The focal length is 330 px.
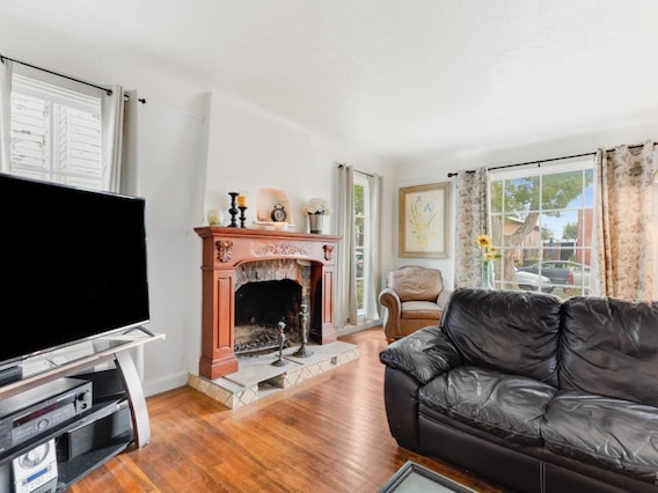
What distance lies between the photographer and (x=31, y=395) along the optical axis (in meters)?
1.63

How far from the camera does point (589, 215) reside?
394 cm

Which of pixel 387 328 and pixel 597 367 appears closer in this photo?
pixel 597 367

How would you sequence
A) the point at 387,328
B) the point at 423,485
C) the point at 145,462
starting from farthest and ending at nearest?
1. the point at 387,328
2. the point at 145,462
3. the point at 423,485

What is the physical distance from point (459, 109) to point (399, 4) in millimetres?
1742

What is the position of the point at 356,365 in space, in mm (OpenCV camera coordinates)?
(284, 1247, 3498)

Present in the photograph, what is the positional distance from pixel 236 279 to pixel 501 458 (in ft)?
7.62

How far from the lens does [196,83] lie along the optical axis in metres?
2.82

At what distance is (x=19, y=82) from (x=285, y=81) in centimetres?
178

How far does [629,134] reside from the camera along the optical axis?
3658 millimetres

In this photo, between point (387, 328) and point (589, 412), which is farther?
point (387, 328)

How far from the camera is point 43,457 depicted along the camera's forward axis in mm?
1565

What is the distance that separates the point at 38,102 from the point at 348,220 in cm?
322

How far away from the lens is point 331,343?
3790 mm

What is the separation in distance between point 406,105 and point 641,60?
173 cm

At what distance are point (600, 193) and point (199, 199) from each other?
166 inches

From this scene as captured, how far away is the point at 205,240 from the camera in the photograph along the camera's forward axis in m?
2.80

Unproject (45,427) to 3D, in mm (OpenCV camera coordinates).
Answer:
(-1348, 862, 1566)

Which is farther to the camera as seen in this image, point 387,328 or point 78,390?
point 387,328

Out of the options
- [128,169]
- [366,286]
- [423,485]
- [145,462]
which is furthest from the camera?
[366,286]

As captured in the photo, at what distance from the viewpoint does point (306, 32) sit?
2137 mm

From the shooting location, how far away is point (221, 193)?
297cm

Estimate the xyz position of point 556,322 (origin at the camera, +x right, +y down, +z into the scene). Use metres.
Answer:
(1.43, 0.48, 2.10)
